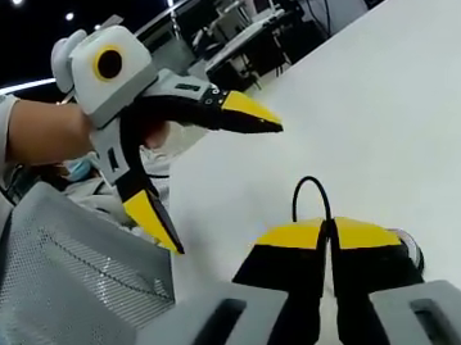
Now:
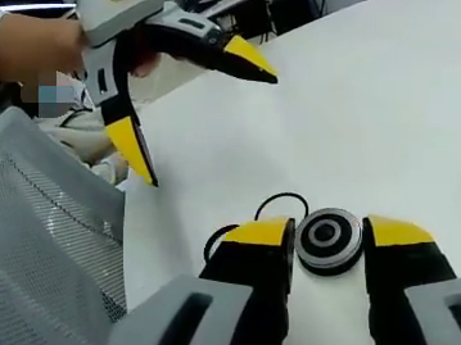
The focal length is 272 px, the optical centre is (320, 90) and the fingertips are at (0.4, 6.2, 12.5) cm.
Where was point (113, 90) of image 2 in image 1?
[125, 167]
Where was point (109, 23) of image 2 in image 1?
[107, 104]
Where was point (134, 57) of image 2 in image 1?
[140, 130]
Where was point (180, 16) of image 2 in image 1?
[176, 81]
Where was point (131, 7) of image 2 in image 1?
[124, 84]
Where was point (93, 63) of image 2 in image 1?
[101, 144]
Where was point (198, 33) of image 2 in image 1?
[194, 97]
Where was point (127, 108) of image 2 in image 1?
[142, 180]
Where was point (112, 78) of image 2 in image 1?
[122, 155]
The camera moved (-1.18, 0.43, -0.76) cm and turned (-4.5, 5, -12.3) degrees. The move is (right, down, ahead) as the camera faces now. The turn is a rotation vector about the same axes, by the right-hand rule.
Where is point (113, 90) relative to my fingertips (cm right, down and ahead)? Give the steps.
Same point in image 1: (125, 167)
Lens distortion: large, but it mostly cancels out here
Corrected for the turn = (125, 167) rotated by (4.5, -5, 12.3) degrees = (79, 101)
Disparity in x = 79 - 113 = -34 px
Pixels from centre = 79 - 320 = -241 px
Depth = (focal length * move right - pixels from centre * move ahead) / disparity = (272 * (-1.18) - (-241) * (-0.76)) / (-34) = (-320.96 - 183.16) / (-34) = -504.12 / (-34) = 14.8 cm
Right of the camera ~ -14.3 cm
Down from the camera ~ 0.0 cm
Offset = (right, down, depth) - fingertips = (-14.3, 0.0, 14.8) - (0.4, 6.2, 12.5) = (-14.7, -6.2, 2.3) cm
Between the fingers? no
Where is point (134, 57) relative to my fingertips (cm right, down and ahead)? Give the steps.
Same point in image 1: (140, 130)
Lens distortion: too large to triangulate
Depth ~ 20.8 cm
Right of the camera ~ -17.3 cm
Down from the camera ~ -3.1 cm
Offset = (right, down, depth) - fingertips = (-17.3, -3.1, 20.8) - (0.4, 6.2, 12.5) = (-17.7, -9.3, 8.3) cm
Between the fingers? no
